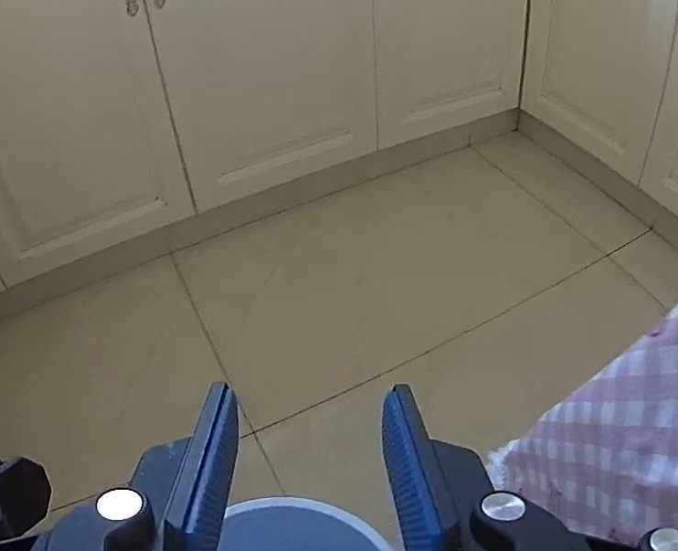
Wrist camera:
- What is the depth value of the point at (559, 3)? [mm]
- 1093 millimetres
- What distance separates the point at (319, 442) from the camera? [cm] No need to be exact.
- 85 centimetres
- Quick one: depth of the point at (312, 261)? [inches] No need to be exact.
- 44 inches
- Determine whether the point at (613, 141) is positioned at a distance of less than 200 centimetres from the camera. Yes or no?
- yes
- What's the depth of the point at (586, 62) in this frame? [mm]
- 1109 millimetres
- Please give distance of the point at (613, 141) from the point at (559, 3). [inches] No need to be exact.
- 13 inches
